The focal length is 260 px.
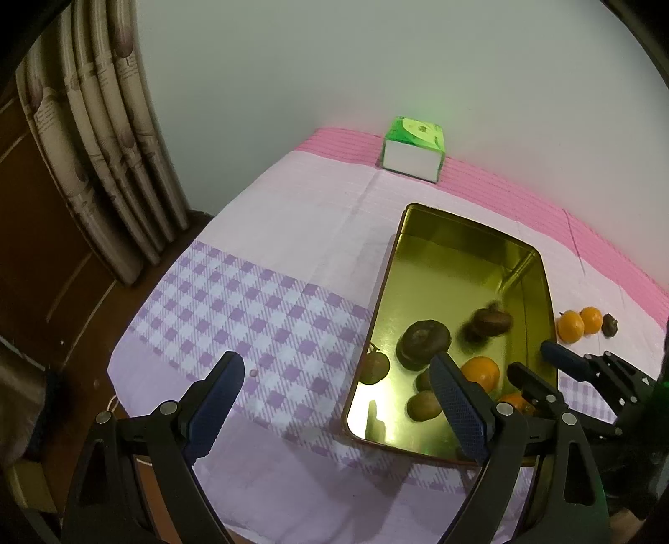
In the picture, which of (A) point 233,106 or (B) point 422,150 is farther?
(A) point 233,106

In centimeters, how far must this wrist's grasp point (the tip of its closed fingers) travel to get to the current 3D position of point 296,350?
9.1

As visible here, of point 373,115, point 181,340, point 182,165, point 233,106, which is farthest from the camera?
point 182,165

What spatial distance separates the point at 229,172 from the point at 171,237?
1.471 ft

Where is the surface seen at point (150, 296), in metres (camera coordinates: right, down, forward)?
(-0.210, 0.015, 0.237)

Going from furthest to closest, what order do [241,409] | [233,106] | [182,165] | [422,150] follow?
1. [182,165]
2. [233,106]
3. [422,150]
4. [241,409]

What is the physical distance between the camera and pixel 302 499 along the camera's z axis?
0.469 ft

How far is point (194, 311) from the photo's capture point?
231mm

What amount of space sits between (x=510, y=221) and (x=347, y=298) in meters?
0.30

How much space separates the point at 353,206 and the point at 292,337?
0.626 feet

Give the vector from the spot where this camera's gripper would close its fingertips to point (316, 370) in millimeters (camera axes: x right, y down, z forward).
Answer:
(-16, 37, 73)

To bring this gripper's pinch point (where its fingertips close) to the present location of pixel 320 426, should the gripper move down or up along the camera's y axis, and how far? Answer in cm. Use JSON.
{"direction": "down", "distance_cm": 7.6}

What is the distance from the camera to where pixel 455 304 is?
24.3 cm

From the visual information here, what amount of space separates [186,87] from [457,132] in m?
0.71

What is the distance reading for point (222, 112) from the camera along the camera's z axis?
1.738ft

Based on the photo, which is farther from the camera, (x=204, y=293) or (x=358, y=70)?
(x=358, y=70)

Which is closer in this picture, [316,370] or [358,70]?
[316,370]

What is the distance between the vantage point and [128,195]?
63.6cm

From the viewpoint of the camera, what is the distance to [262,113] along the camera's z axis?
1.656ft

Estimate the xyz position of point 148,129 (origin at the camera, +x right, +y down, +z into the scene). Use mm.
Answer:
(-639, -526, 584)

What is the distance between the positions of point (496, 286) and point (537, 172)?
0.32 m

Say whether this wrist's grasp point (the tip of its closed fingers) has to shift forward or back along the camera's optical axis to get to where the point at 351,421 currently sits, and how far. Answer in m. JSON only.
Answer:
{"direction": "forward", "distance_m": 0.050}

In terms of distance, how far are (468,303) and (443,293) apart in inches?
1.19

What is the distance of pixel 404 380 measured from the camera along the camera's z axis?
200mm

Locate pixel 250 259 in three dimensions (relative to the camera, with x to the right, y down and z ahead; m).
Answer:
(-0.093, -0.026, 0.269)

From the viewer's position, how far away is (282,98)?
458 mm

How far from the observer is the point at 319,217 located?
309mm
